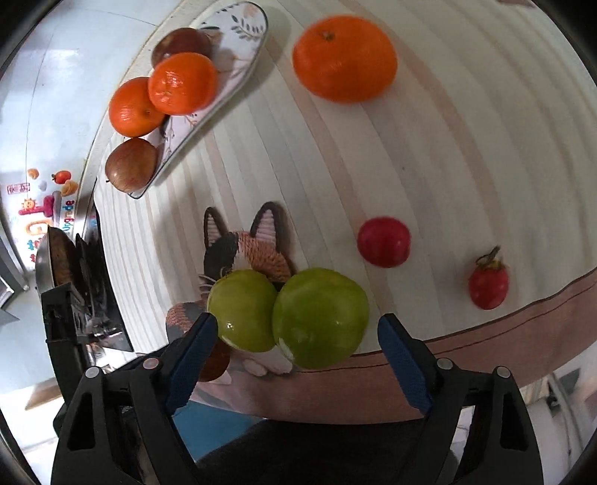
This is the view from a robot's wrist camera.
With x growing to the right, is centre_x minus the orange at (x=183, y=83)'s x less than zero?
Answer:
no
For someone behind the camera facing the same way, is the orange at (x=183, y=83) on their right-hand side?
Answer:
no
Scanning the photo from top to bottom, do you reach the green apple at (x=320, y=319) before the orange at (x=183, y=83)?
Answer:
no
